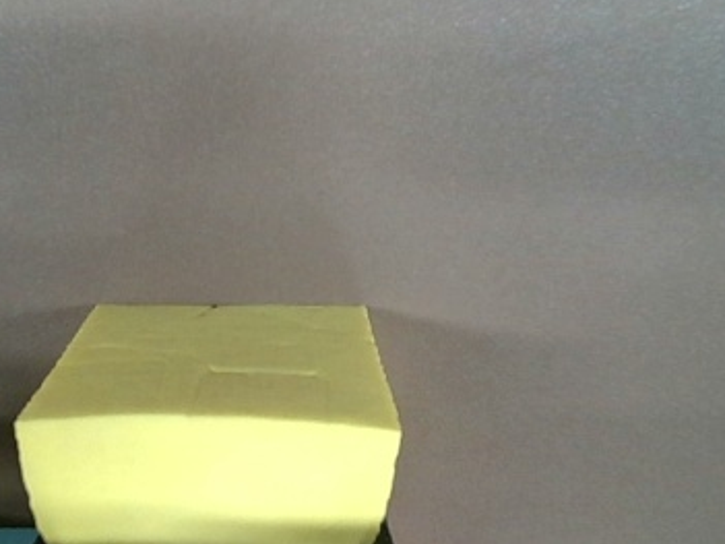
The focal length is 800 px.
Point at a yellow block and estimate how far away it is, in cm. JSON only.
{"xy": [207, 447], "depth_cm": 12.8}
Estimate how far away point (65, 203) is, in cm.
17.7
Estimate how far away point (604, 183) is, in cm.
17.3
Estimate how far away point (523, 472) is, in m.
0.193
